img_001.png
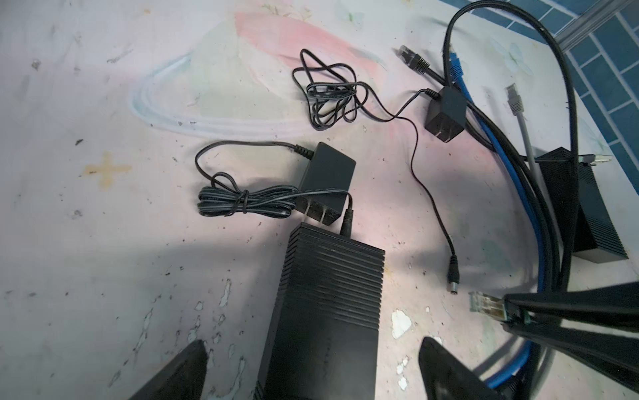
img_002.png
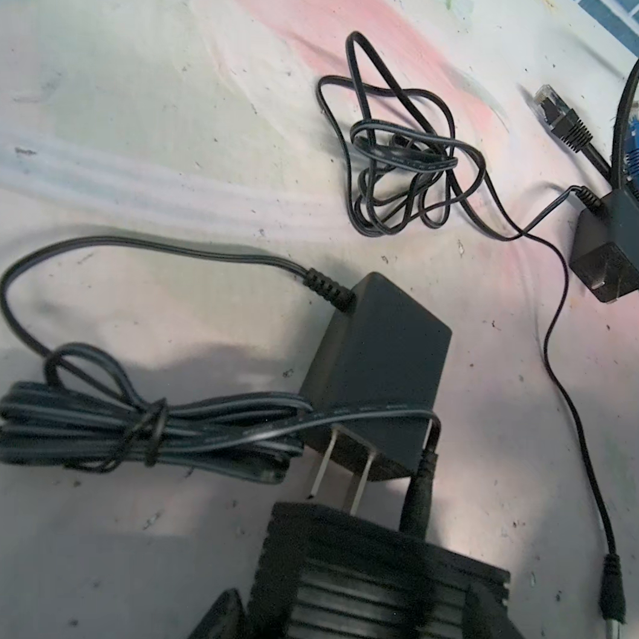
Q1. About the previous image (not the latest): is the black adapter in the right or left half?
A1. right

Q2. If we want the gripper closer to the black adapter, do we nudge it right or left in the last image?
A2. right

